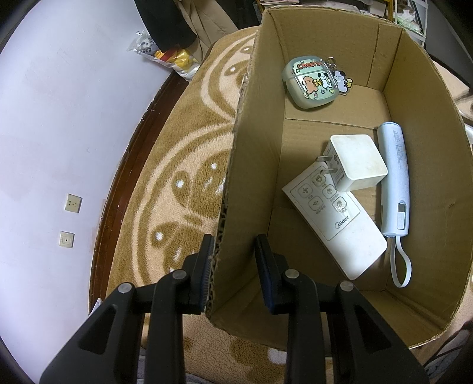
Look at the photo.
the patterned tan rug at (177, 165) z distance from camera:
24.8 cm
closest between the green cartoon earbud case at (310, 83) and the surface at (242, 297):
the surface at (242, 297)
d(the white plug adapter at (355, 165), the dark skirting board at (127, 165)):
106.3 cm
camera-to-surface at (123, 69) distance:
65.5 cm
range to the open cardboard box at (251, 153):
9.8 cm
the white fan remote at (334, 225) range from camera:
13.5 cm
